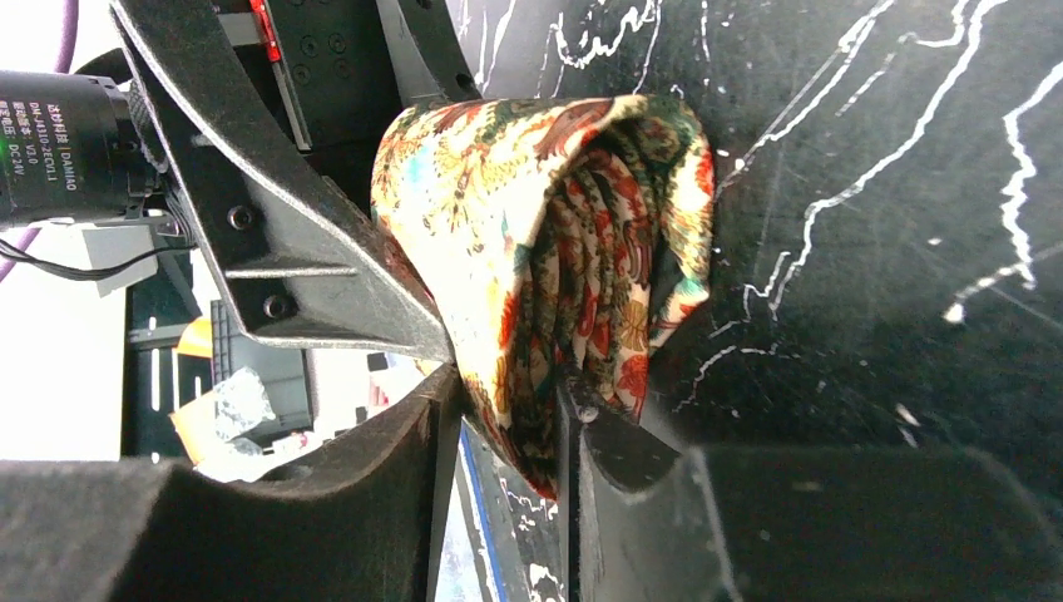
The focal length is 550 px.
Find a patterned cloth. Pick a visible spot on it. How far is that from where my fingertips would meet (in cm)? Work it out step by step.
Where the fingertips would meet: pixel (503, 371), depth ~ 14.9 cm
Patterned cloth: pixel (544, 195), depth ~ 9.7 cm
Ahead = object depth - fingertip depth = 9.7 - 14.9 = -5.2 cm
Right of the fingertips ~ 1.0 cm
Down from the fingertips ~ -3.8 cm
Straight-line distance = sqrt(ahead**2 + right**2 + down**2) = sqrt((-5.2)**2 + 1.0**2 + (-3.8)**2) = 6.5 cm
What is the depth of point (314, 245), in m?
0.153
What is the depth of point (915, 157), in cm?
7.7
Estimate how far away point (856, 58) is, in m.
0.083
